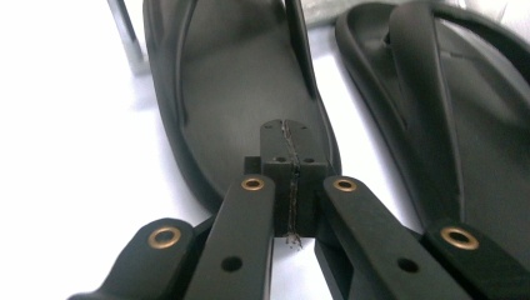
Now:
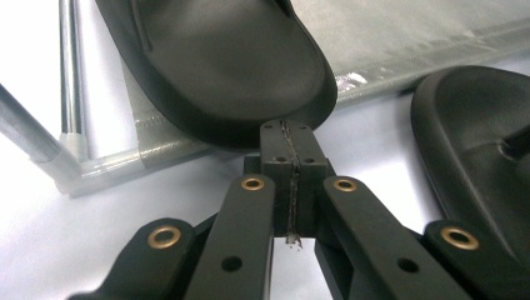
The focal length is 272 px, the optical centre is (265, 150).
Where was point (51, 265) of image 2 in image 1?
[132, 104]
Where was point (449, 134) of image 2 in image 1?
[353, 34]
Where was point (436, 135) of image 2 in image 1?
[346, 36]
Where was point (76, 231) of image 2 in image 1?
[142, 91]
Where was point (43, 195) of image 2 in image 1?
[118, 76]
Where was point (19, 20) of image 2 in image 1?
out of view
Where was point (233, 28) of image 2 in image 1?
out of view
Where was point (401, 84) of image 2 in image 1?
[331, 18]
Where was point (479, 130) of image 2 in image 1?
[372, 33]
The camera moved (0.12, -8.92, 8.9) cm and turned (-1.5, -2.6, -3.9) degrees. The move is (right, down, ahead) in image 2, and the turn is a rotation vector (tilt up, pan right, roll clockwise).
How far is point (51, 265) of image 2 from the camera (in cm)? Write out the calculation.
Match in image 1: (132, 104)
Lens distortion: small
Corrected for the turn = (132, 104) rotated by (1.5, 2.6, 3.9) degrees = (150, 89)
Shift in y = 89 - 265 = -176 px
Pixels from centre = 89 - 150 = -61 px
Depth = (focal length * move down - pixels from centre * move ahead) / shift = (272 * (-8.92) - (-61) * 8.9) / (-176) = (-2426.24 - (-542.9)) / (-176) = -1883.34 / (-176) = 10.7 cm
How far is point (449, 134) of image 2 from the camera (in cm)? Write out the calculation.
Match in image 1: (353, 34)
Lens distortion: small
Corrected for the turn = (353, 34) rotated by (1.5, 2.6, 3.9) degrees = (376, 30)
Shift in y = 30 - 134 = -104 px
Pixels from centre = 30 - 150 = -120 px
Depth = (focal length * move down - pixels from centre * move ahead) / shift = (272 * (-8.92) - (-120) * 8.9) / (-104) = (-2426.24 - (-1068)) / (-104) = -1358.24 / (-104) = 13.1 cm
